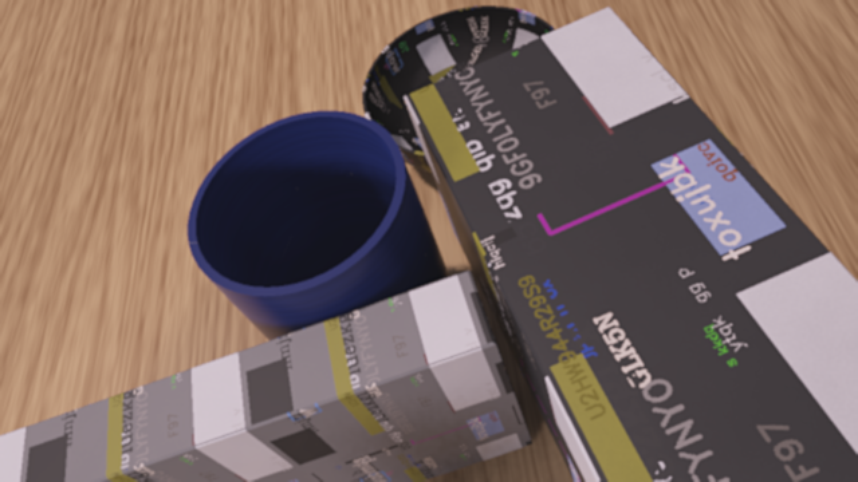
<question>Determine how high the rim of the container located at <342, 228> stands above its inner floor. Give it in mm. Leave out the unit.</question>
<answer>105</answer>
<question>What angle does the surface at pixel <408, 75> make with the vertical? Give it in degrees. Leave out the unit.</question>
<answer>31</answer>
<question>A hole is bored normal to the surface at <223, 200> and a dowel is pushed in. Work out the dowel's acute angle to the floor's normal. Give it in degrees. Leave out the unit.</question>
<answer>90</answer>
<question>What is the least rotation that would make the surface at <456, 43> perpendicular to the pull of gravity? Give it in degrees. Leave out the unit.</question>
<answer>63</answer>
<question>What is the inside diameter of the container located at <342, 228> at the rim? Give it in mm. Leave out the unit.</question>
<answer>73</answer>
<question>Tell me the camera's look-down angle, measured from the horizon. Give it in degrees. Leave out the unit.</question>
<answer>53</answer>
